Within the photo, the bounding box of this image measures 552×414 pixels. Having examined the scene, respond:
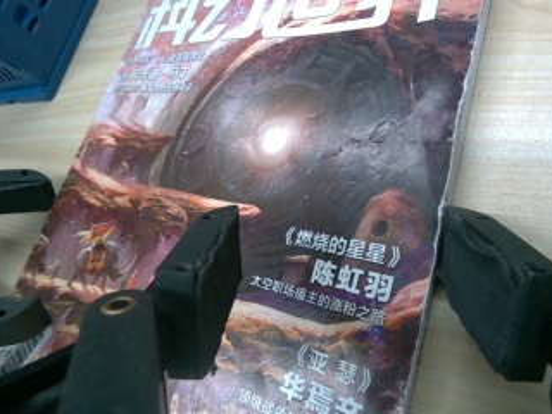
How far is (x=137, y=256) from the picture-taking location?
15.8 centimetres

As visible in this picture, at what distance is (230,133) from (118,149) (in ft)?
0.236

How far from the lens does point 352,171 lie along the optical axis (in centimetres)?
10.4

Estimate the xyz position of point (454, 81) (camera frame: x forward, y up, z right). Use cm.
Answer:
(9.9, 3.5, 4.9)

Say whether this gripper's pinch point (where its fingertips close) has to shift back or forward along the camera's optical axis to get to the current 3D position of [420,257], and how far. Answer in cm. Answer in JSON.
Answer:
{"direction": "back", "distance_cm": 2.6}

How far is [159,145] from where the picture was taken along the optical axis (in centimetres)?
17.8

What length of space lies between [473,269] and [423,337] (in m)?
0.023

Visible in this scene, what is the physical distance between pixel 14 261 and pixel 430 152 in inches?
8.56

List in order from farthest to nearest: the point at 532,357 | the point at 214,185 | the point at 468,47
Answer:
the point at 214,185 → the point at 468,47 → the point at 532,357

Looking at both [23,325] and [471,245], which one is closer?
[471,245]

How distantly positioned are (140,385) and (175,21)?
205 millimetres

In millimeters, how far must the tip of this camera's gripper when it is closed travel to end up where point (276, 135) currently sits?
44

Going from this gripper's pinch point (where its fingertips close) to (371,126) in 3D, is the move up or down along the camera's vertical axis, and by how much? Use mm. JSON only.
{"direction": "up", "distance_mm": 30}

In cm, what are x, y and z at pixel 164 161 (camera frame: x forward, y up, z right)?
(17.2, 2.0, -4.9)

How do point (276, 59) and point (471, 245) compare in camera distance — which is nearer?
point (471, 245)

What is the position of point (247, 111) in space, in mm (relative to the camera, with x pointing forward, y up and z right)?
(153, 39, -11)

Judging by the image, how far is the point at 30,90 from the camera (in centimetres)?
26.2

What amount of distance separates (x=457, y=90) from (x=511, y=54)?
0.037 m

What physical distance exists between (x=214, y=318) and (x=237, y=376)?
0.099 feet

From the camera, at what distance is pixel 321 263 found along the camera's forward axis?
0.318 feet

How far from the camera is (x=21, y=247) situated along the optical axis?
0.212m

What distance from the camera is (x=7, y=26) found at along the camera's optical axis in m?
0.240

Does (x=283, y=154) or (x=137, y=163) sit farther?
(x=137, y=163)

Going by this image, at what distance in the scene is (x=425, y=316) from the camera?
0.272ft

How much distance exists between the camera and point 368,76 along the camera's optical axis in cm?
12.0

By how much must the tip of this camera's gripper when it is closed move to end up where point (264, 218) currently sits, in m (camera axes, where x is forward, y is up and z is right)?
(0.007, 0.003, -0.021)

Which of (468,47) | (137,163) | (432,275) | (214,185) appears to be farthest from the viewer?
(137,163)
